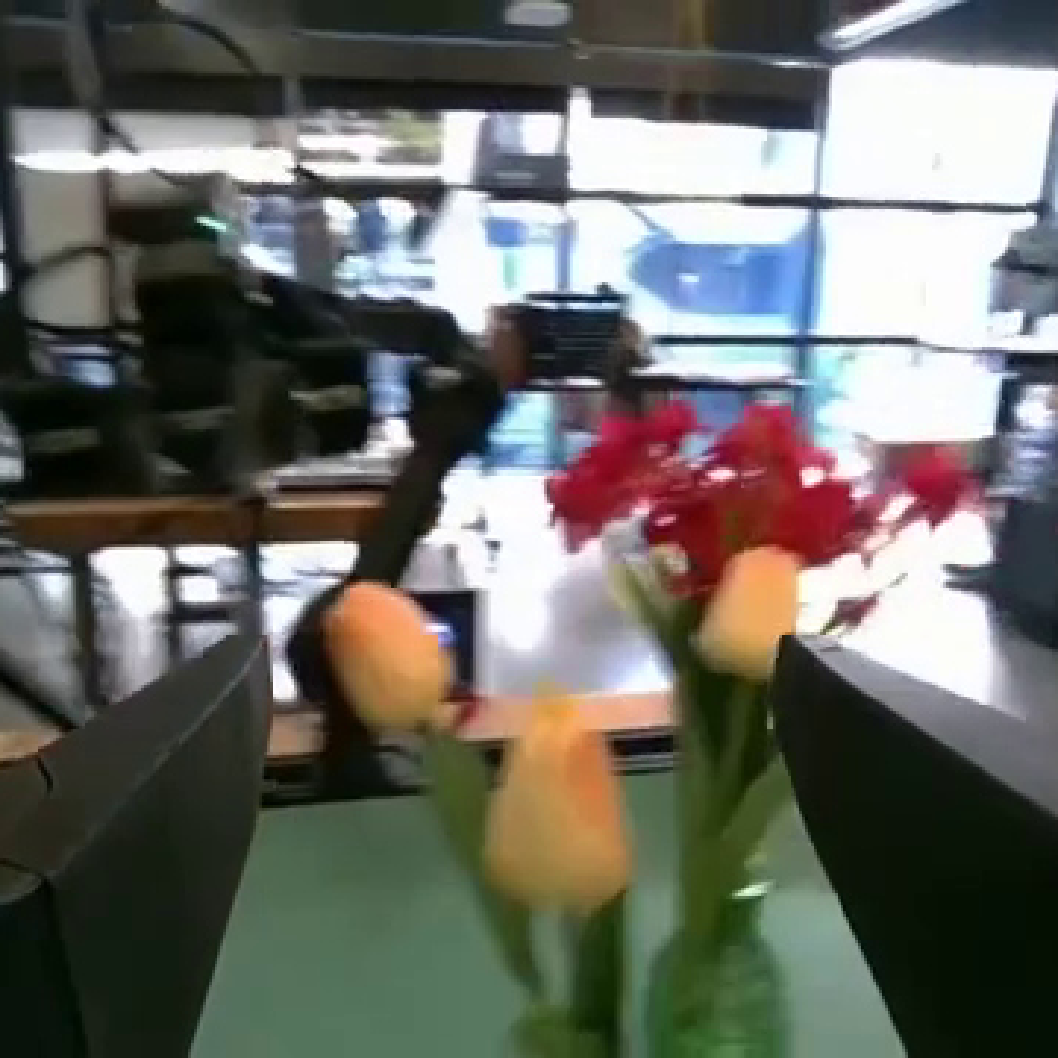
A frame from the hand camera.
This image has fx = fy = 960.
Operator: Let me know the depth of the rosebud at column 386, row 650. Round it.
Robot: about 29cm
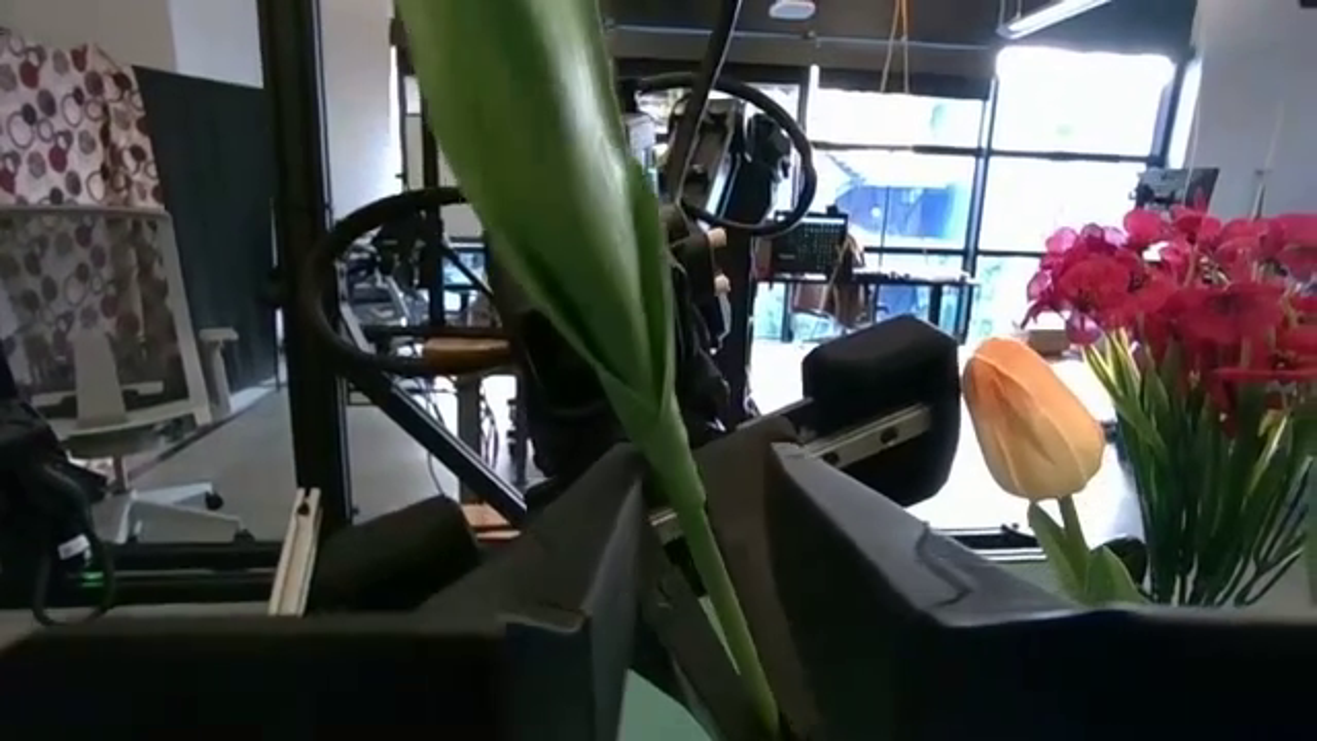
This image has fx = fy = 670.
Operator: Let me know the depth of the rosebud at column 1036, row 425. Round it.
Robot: about 18cm
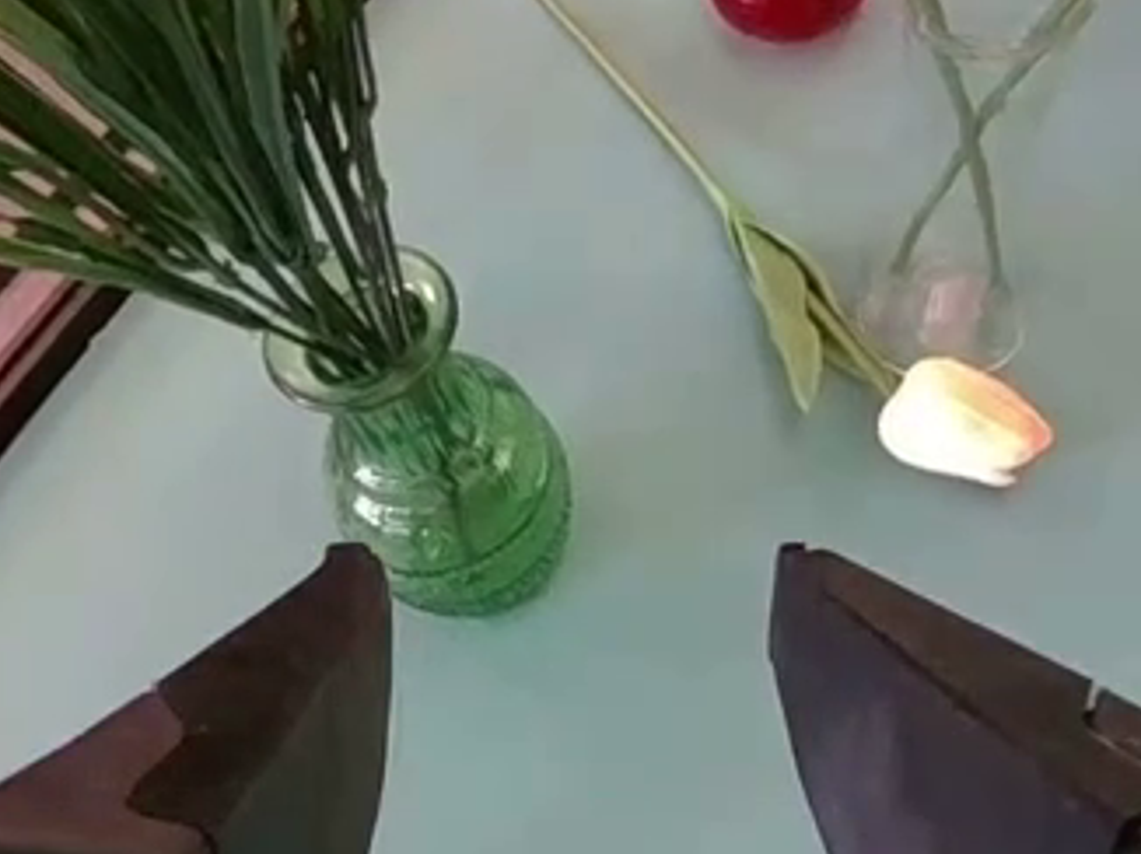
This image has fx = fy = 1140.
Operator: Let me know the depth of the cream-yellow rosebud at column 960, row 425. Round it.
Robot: about 35cm
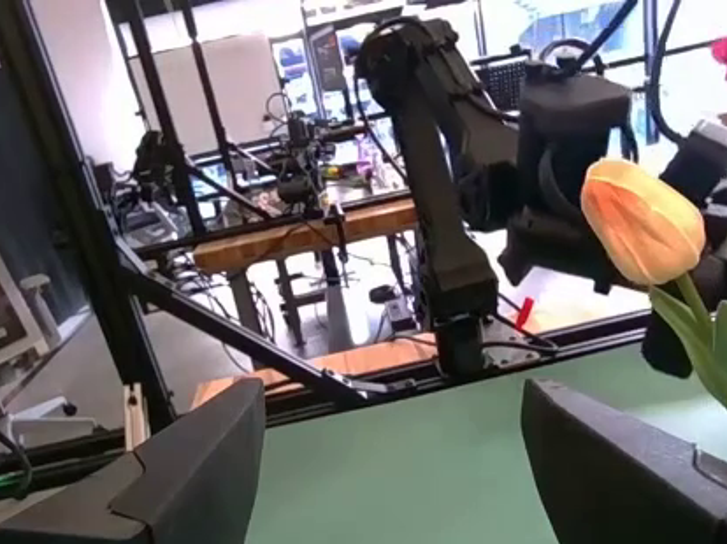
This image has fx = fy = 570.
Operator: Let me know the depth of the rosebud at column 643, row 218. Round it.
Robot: about 19cm
